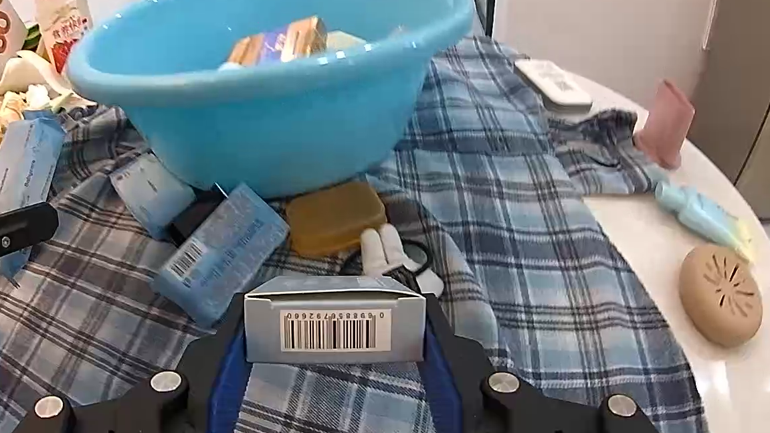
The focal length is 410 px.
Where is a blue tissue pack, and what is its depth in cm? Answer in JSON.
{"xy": [220, 260], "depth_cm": 21.8}
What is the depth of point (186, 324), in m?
0.22
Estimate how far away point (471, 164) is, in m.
0.30
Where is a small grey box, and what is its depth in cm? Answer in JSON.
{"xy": [298, 320], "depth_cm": 10.2}
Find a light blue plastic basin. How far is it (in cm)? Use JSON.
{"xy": [294, 127], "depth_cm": 21.9}
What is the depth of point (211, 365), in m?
0.08
